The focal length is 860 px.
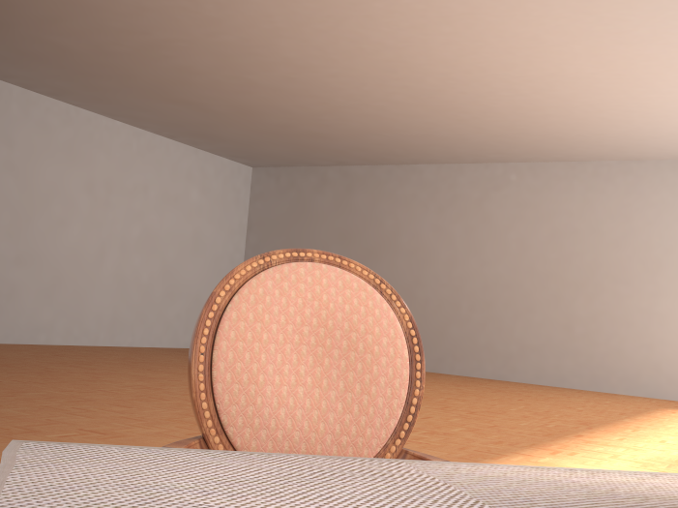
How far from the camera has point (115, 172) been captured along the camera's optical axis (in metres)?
15.2

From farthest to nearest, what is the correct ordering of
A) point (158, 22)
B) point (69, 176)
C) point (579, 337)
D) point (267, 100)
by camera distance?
point (579, 337), point (69, 176), point (267, 100), point (158, 22)

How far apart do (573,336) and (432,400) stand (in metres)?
6.05

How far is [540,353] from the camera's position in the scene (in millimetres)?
15411

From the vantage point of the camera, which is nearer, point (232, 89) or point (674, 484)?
point (674, 484)

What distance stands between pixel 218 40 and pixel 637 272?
842 centimetres

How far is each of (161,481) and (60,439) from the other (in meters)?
4.45

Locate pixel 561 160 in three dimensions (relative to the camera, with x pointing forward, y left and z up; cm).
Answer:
(1549, -393, 165)

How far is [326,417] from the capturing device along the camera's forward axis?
1334 millimetres

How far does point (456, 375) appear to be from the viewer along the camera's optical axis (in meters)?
15.9

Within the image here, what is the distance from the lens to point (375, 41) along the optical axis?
9.86 m

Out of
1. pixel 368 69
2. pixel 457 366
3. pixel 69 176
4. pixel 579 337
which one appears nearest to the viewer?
pixel 368 69

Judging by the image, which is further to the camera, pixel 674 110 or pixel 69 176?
pixel 69 176

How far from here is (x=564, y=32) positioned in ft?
30.0

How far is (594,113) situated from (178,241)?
8244 millimetres

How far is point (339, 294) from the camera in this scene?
139 cm

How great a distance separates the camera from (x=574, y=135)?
44.7 ft

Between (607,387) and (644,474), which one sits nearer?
(644,474)

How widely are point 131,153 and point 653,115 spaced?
8.75 meters

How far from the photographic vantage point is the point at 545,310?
609 inches

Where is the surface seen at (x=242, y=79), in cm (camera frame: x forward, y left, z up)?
(1189, 133, 239)

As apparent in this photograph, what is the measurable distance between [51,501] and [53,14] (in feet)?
33.3

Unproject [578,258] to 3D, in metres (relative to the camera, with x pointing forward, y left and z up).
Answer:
(15.28, -4.20, -0.09)
